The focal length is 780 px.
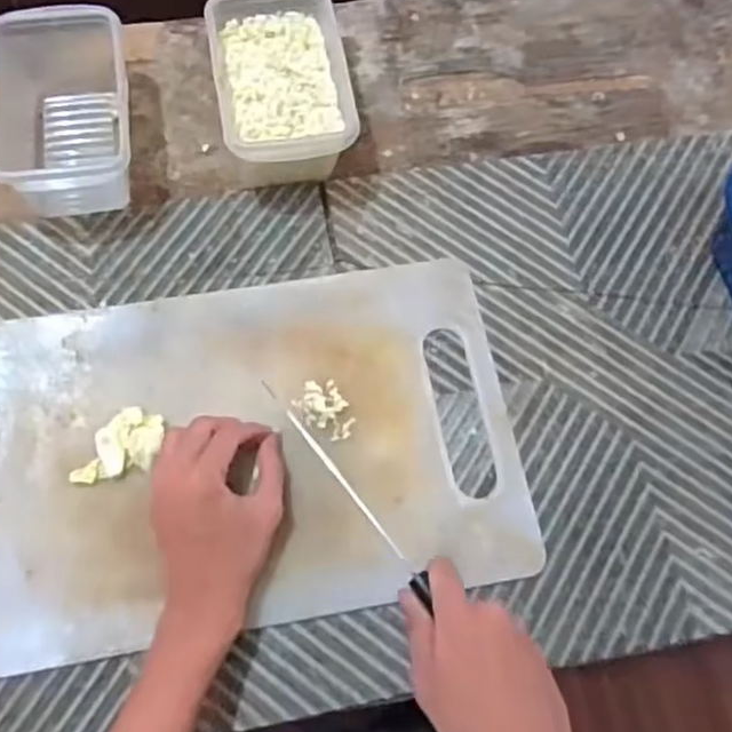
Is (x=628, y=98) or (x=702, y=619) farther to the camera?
(x=628, y=98)

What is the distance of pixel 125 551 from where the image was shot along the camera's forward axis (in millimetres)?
567

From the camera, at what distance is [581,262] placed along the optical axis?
0.675 m

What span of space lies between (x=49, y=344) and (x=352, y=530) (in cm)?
26.9

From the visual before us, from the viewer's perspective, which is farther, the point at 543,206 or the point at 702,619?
the point at 543,206

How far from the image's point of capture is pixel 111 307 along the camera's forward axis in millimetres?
607

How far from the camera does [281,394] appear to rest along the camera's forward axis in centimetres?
60.3

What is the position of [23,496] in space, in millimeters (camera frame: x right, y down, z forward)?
(-249, 92, 562)

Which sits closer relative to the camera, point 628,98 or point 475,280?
point 475,280

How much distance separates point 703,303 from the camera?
67.8 cm

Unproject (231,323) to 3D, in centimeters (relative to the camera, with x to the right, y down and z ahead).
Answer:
(-10.8, -3.6, 61.3)

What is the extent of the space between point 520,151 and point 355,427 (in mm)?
296

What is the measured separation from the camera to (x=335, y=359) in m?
0.621

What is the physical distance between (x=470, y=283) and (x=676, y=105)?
0.283 metres

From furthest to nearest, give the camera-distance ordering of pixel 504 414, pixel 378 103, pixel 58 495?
pixel 378 103 → pixel 504 414 → pixel 58 495

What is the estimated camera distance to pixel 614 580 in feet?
2.007

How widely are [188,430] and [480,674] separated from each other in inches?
9.56

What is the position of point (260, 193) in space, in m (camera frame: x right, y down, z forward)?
(-0.092, -0.150, 0.651)

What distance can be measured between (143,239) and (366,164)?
0.684 feet

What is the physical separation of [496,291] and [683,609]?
0.266m

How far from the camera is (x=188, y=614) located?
1.647ft

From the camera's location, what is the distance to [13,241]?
2.013 feet

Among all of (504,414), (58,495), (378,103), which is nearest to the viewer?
(58,495)
